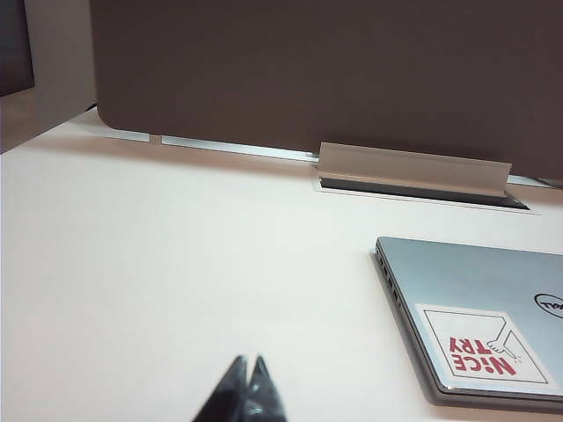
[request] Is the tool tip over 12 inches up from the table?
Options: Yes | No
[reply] No
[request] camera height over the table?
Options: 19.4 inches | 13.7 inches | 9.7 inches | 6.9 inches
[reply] 9.7 inches
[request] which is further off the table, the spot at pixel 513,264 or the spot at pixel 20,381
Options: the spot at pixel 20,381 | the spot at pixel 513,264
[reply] the spot at pixel 513,264
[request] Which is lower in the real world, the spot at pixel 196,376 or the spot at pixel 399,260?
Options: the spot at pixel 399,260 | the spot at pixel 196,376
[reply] the spot at pixel 196,376
